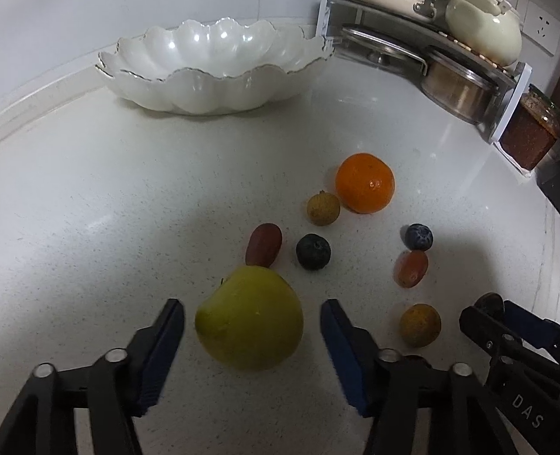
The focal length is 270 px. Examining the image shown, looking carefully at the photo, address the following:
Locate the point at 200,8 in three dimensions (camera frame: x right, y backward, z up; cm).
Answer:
(-12.0, -32.5, 37.2)

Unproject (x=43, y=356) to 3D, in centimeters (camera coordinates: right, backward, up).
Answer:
(-14.1, -10.0, -7.9)

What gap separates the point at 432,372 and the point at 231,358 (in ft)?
0.252

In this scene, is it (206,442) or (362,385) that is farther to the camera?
(206,442)

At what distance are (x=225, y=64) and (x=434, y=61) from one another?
1.169ft

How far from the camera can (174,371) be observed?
11.7 centimetres

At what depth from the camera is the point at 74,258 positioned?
0.144m

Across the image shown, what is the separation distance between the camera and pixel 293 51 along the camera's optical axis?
0.318 m

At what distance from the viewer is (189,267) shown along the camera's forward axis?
155 mm

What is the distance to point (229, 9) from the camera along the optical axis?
35.6 centimetres

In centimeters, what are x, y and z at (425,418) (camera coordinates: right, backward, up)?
(9.1, -11.1, -11.0)

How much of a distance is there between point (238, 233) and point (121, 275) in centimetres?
8.1

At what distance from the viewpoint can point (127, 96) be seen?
0.707ft

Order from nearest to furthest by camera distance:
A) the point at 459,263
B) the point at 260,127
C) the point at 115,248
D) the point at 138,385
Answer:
the point at 138,385 → the point at 115,248 → the point at 459,263 → the point at 260,127

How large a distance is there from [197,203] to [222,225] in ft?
0.090

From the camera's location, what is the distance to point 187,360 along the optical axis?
122 mm

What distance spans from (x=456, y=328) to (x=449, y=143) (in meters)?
0.263

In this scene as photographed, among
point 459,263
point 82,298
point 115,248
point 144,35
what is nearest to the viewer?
point 82,298

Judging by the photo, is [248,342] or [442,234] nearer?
[248,342]

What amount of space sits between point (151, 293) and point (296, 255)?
0.092m

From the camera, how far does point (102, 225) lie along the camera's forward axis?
16.3cm

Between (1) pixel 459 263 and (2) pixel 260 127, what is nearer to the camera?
(1) pixel 459 263

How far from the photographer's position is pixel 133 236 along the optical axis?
16.2cm
